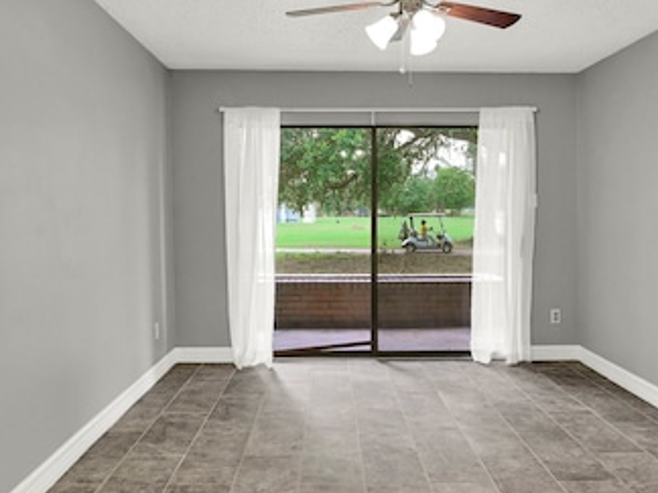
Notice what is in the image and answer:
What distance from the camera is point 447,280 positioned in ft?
21.5

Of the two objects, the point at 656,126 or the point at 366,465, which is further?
the point at 656,126

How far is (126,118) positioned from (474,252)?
288cm

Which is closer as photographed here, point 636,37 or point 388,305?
point 636,37

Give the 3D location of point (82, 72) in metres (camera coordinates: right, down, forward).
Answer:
(-1.29, -0.92, 3.08)

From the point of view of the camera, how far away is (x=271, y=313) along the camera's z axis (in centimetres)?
478

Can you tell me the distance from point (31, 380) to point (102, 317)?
0.83m

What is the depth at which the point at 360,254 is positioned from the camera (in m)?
7.22

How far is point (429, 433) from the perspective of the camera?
11.1ft

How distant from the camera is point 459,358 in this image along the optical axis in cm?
500

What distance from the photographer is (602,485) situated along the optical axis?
8.87 feet

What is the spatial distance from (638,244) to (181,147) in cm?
351

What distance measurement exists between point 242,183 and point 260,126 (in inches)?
18.8

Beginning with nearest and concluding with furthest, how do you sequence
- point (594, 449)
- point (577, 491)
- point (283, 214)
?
point (577, 491), point (594, 449), point (283, 214)

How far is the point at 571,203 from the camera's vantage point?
488cm

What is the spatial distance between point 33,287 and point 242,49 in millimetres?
2279

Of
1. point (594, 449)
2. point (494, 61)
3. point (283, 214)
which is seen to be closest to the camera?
point (594, 449)

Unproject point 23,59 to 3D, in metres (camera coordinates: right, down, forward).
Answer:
(-1.29, -0.79, 2.49)

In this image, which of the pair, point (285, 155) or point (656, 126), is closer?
point (656, 126)

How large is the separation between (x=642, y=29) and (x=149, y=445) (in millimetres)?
3890

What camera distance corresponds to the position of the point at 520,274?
4776mm

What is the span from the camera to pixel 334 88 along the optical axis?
15.7ft

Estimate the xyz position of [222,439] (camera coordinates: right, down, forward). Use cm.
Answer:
(-59, 108, 331)
